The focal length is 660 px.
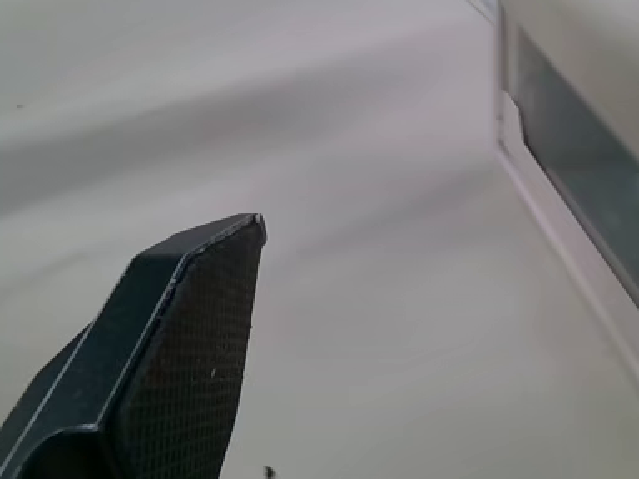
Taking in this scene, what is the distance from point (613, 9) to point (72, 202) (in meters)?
0.32

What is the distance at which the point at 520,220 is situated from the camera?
29.4 centimetres

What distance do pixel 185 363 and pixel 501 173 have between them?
0.902ft

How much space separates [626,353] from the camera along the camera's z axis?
0.760 ft

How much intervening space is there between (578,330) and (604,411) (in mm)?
35

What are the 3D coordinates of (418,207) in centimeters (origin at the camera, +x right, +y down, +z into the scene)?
(4.8, -1.6, 31.4)

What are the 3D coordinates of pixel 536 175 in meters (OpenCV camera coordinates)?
(0.100, -0.029, 0.294)

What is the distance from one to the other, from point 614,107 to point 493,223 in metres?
0.20

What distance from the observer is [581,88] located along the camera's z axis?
11.5cm

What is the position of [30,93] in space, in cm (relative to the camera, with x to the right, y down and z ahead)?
(-19.6, -10.0, 46.7)

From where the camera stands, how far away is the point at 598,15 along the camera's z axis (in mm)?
105

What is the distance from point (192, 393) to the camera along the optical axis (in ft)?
0.25

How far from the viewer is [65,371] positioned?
6.7 cm

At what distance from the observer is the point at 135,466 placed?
0.06 metres

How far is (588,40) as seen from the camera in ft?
0.35

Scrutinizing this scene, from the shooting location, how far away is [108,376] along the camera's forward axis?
0.211 ft
